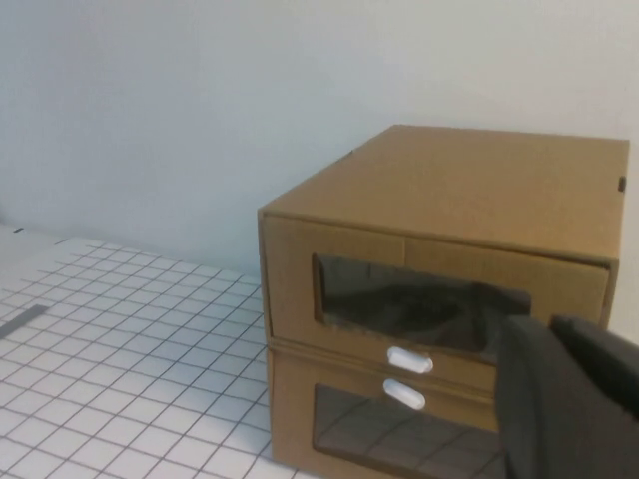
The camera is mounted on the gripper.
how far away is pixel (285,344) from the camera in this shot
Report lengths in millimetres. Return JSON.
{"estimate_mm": 558}
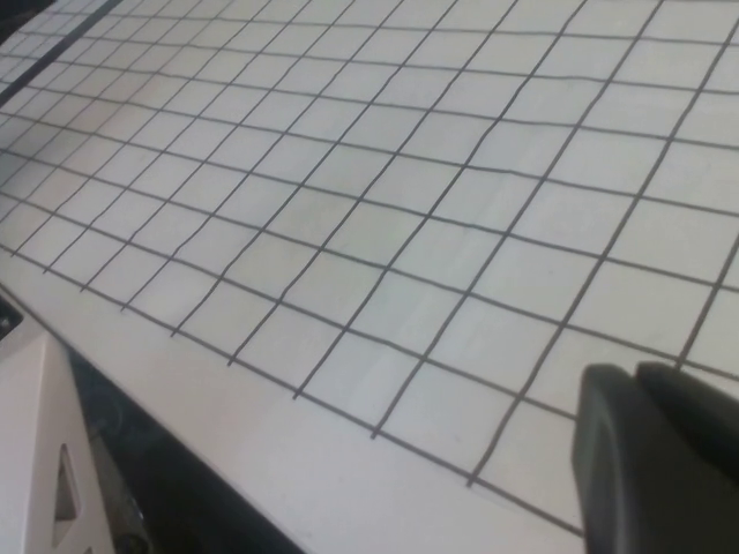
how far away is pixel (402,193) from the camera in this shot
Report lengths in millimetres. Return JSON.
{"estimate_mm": 386}
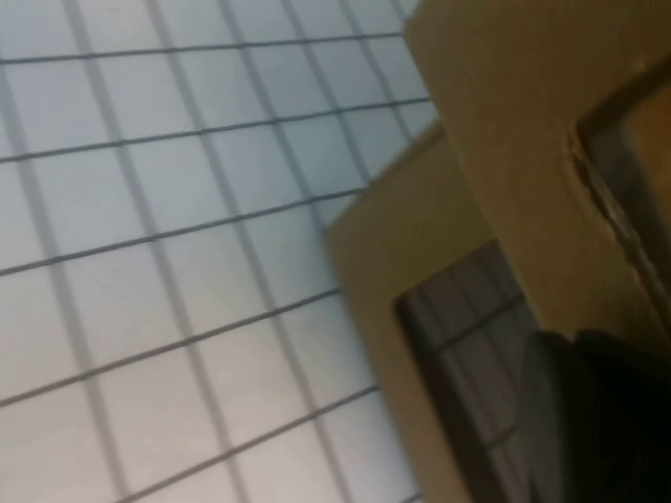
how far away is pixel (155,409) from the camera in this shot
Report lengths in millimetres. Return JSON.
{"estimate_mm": 250}
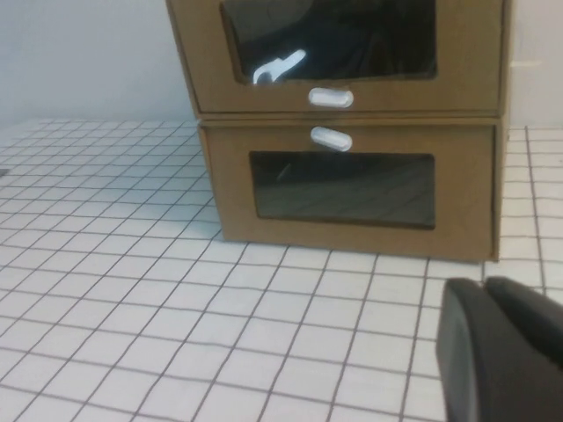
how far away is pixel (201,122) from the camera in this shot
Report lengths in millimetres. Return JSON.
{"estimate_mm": 521}
